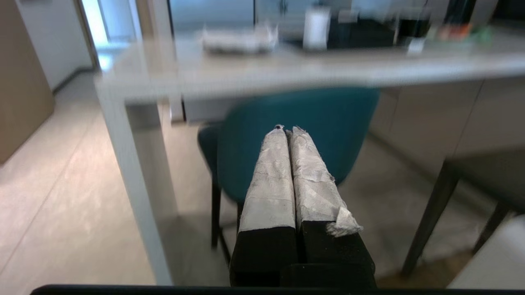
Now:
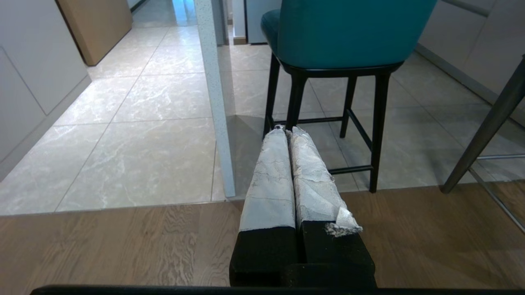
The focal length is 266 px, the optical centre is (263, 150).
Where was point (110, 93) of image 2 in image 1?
[21, 203]
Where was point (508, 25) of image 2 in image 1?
[414, 105]
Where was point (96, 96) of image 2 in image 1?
[1, 209]
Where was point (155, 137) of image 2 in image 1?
[80, 261]
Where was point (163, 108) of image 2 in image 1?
[90, 217]
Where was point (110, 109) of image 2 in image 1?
[18, 226]
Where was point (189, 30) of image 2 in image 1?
hidden
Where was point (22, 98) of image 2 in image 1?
out of view
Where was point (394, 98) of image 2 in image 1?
hidden
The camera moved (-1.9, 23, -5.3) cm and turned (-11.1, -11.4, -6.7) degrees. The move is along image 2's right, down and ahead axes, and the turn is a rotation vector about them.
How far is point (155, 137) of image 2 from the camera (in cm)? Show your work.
Same point in image 1: (80, 261)
Lens distortion: small
With the camera's turn undone = (80, 261) rotated by (11.1, 11.4, 6.7) degrees = (149, 181)
Disparity in y = 181 - 137 = 44 px
Pixels from centre = 181 - 150 = 31 px
Depth = (focal length × move down - pixels from centre × move ahead) / disparity = (266 × 23 - 31 × (-5.3)) / 44 = (6118 - (-164.3)) / 44 = 6282.3 / 44 = 142.8 cm
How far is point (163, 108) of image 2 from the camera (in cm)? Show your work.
Same point in image 1: (90, 217)
Lens distortion: small
With the camera's turn undone = (90, 217) rotated by (11.1, 11.4, 6.7) degrees = (157, 145)
Disparity in y = 145 - 108 = 37 px
Pixels from centre = 145 - 150 = -5 px
Depth = (focal length × move down - pixels from centre × move ahead) / disparity = (266 × 23 - (-5) × (-5.3)) / 37 = (6118 - 26.5) / 37 = 6091.5 / 37 = 164.6 cm
